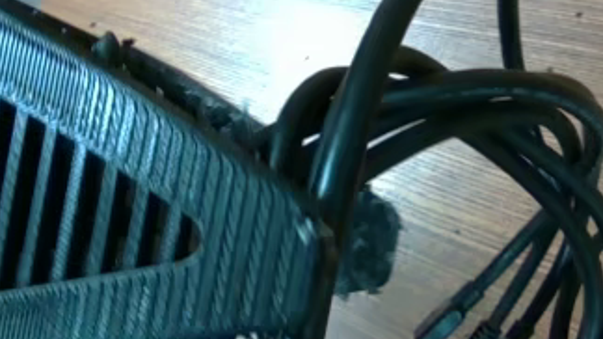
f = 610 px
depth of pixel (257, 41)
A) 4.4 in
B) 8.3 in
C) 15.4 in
C)
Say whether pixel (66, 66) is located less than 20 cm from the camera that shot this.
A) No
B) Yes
B)
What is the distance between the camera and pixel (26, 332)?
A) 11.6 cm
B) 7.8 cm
B)
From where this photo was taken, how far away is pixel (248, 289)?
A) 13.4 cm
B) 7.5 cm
B)
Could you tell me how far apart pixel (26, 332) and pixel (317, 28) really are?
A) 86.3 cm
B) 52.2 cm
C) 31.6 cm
C)
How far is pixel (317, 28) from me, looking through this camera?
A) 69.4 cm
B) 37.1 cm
B)
